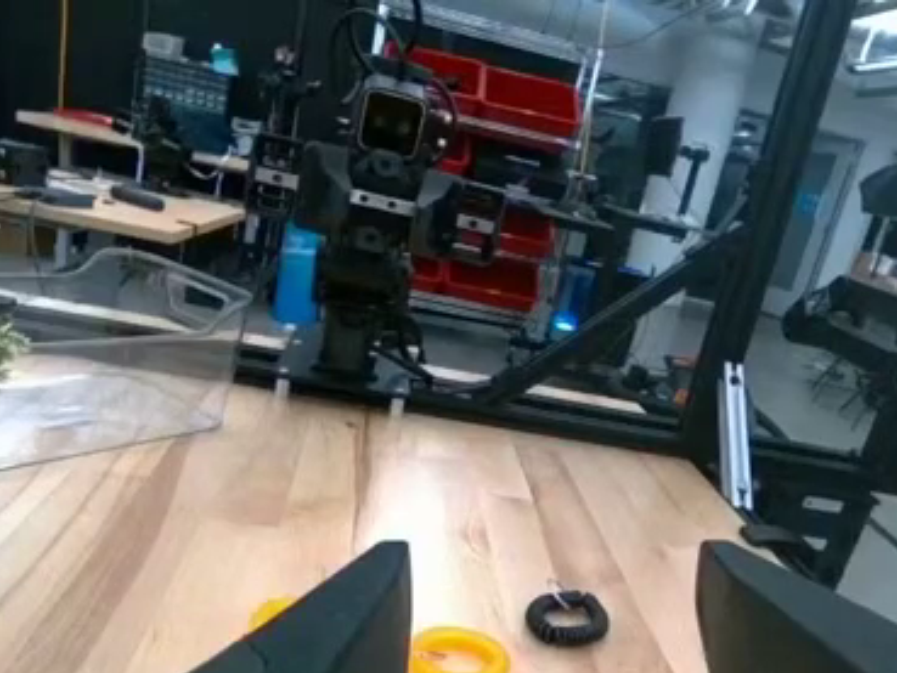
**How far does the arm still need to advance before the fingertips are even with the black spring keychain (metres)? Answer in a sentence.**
It's 0.286 meters.

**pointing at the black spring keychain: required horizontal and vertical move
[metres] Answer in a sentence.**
Slide 0.032 meters to the right and 0.199 meters down.

